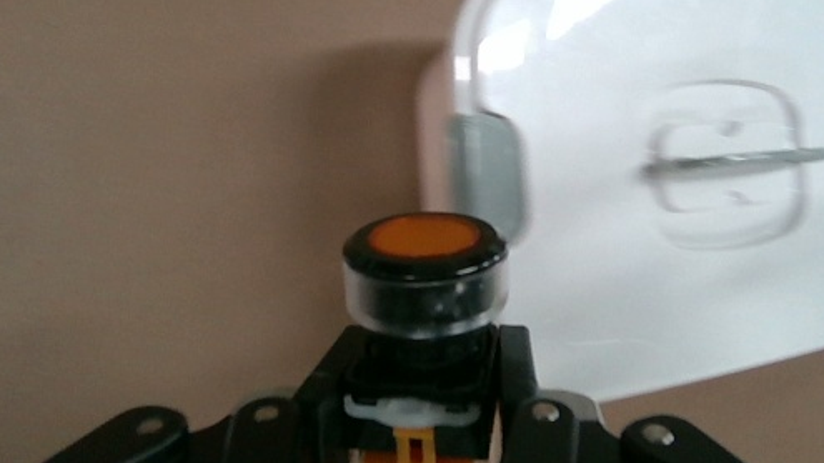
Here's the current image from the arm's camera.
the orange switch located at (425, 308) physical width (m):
0.034
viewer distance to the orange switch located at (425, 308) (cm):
12.5
